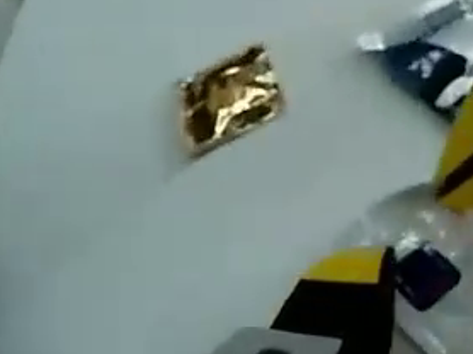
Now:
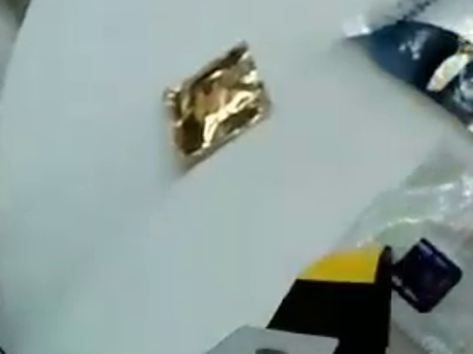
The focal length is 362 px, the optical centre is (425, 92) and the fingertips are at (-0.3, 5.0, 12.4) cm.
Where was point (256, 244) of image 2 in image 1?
[260, 235]
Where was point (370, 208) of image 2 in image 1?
[372, 208]
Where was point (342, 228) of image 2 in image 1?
[345, 224]
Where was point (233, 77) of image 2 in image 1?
[249, 75]
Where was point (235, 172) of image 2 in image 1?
[244, 167]
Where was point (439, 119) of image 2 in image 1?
[444, 134]
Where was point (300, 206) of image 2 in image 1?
[307, 202]
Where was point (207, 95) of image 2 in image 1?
[222, 89]
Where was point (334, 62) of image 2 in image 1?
[348, 71]
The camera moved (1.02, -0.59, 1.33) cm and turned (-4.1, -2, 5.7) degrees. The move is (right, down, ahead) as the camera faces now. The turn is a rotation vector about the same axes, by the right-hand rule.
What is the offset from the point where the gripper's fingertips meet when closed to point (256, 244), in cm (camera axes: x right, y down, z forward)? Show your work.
In image 1: (260, 235)
Lens distortion: too large to triangulate
Depth by eye ≈ 13.0 cm
Right of the camera ≈ -7.1 cm
Down from the camera ≈ 6.4 cm
Offset = (right, down, depth) − fingertips = (-7.1, 6.4, 13.0) − (-0.3, 5.0, 12.4) = (-6.8, 1.4, 0.6) cm
Is that point where the fingertips would close? no
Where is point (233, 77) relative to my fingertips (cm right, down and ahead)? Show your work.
In image 1: (249, 75)
Lens distortion: too large to triangulate
Depth by eye ≈ 18.3 cm
Right of the camera ≈ -10.8 cm
Down from the camera ≈ -0.9 cm
Offset = (right, down, depth) − fingertips = (-10.8, -0.9, 18.3) − (-0.3, 5.0, 12.4) = (-10.5, -5.9, 5.9) cm
Is that point where the fingertips would close? no
